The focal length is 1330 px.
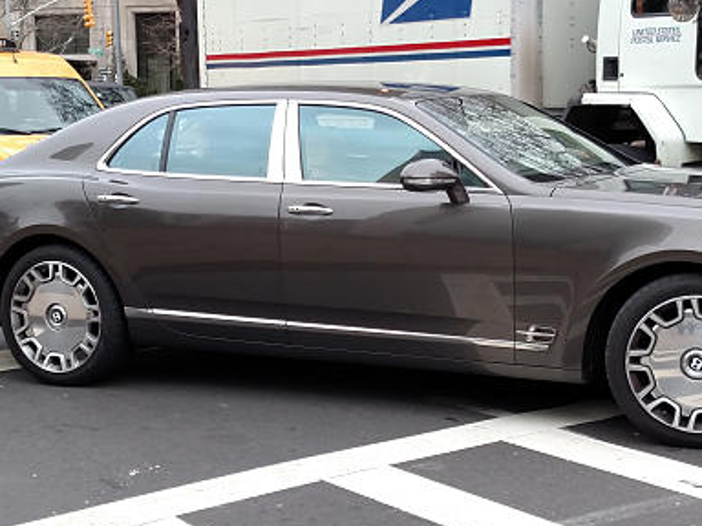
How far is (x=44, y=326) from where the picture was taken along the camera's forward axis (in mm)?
7140

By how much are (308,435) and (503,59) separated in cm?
568

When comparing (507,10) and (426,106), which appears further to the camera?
(507,10)

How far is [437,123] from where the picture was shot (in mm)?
6278

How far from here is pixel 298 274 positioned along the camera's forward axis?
6406 mm

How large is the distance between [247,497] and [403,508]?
63cm

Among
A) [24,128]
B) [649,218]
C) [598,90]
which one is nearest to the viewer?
[649,218]

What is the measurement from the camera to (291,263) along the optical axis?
6.42 metres

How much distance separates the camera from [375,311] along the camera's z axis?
6.23 m

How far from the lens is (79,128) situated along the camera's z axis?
23.9 ft

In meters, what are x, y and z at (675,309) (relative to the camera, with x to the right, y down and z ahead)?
(1.38, 0.20, 5.59)

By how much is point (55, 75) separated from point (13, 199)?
8668 mm

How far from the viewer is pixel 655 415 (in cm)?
565

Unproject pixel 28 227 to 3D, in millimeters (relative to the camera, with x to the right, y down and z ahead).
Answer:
(-1693, -188, 7073)

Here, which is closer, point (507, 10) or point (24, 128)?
point (507, 10)

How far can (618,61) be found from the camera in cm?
1058

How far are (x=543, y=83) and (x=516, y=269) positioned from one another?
5.31 metres

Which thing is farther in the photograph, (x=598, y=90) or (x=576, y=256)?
(x=598, y=90)

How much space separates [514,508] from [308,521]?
0.77 metres

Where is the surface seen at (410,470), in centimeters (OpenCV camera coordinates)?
(24, 85, 544)

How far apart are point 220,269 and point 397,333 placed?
1.00 meters

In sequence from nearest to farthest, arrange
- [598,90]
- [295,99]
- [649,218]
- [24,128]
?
1. [649,218]
2. [295,99]
3. [598,90]
4. [24,128]

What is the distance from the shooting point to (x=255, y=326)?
6559mm
